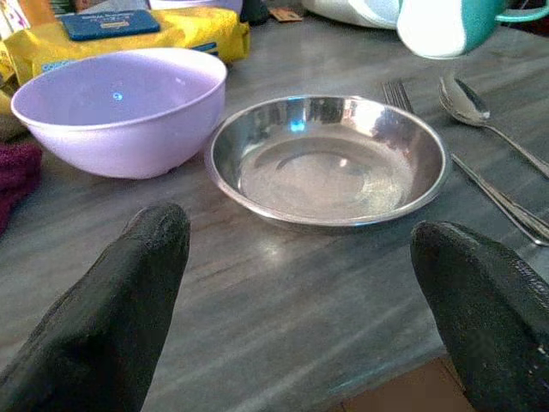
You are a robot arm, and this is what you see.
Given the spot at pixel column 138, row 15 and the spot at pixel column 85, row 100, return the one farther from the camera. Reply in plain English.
Between the spot at pixel column 138, row 15 and the spot at pixel column 85, row 100, the more distant from the lens is the spot at pixel column 138, row 15.
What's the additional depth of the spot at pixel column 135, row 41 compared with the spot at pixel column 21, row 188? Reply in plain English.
With the spot at pixel column 21, row 188 set to zero depth, the spot at pixel column 135, row 41 sits at 118 mm.
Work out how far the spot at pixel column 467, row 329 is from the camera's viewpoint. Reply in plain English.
The spot at pixel column 467, row 329 has a depth from the camera of 75 mm.
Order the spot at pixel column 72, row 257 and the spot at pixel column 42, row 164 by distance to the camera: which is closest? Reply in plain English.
Between the spot at pixel column 42, row 164 and the spot at pixel column 72, row 257, the nearer to the camera turns out to be the spot at pixel column 72, row 257.
